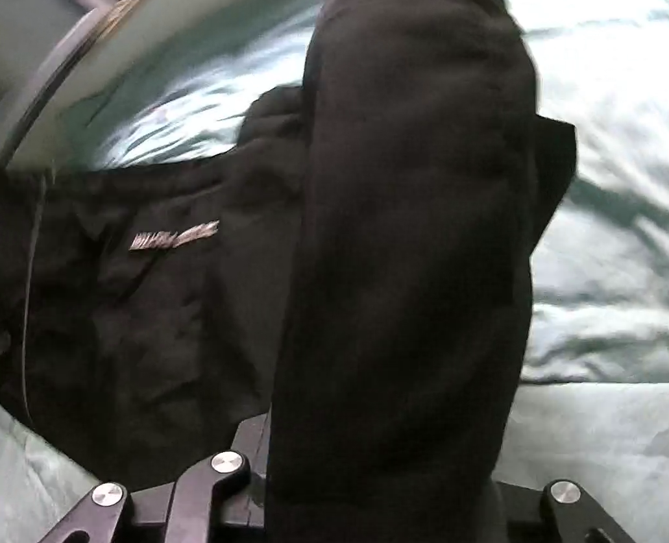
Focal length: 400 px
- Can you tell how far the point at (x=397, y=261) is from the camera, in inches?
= 2.8
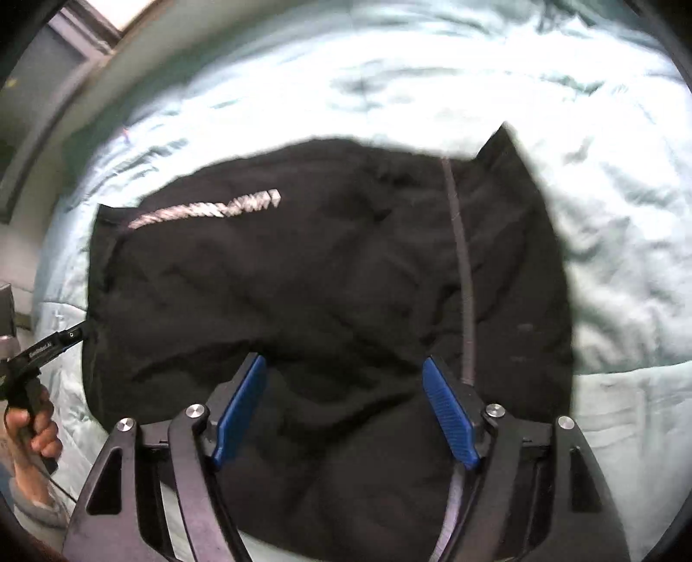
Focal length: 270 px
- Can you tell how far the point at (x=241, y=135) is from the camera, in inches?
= 11.1
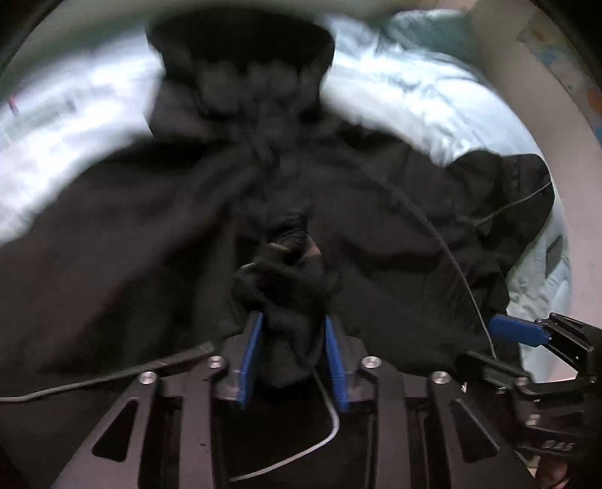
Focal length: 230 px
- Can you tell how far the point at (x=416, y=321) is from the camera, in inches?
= 7.0
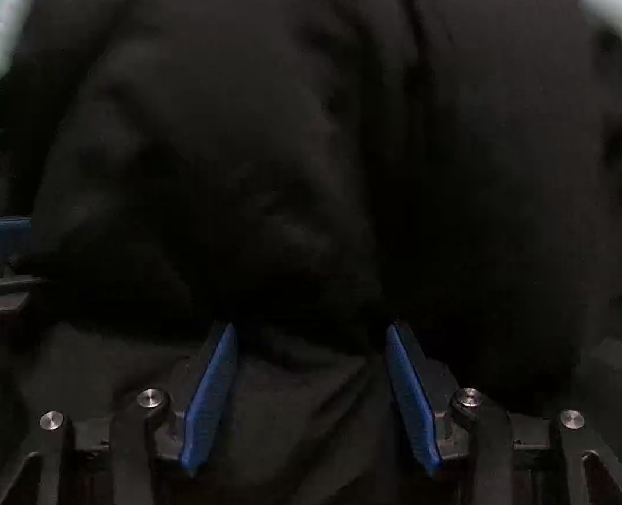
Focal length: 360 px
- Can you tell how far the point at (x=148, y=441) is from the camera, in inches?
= 2.4
